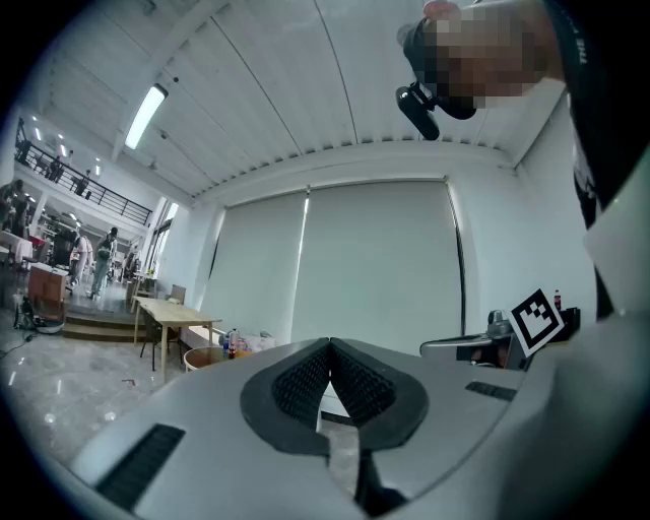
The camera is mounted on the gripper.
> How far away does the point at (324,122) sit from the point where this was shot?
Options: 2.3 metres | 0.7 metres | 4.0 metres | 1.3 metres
1.3 metres
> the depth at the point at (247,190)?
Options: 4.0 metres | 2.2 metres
2.2 metres
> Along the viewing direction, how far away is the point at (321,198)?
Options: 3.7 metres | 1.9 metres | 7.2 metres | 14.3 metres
1.9 metres
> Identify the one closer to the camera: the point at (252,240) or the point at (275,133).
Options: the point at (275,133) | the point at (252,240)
the point at (275,133)
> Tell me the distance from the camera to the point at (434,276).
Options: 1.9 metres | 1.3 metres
1.3 metres
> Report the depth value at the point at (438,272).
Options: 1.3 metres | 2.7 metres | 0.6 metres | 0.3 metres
1.3 metres
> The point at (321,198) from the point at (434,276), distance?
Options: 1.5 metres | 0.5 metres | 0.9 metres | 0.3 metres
1.5 metres
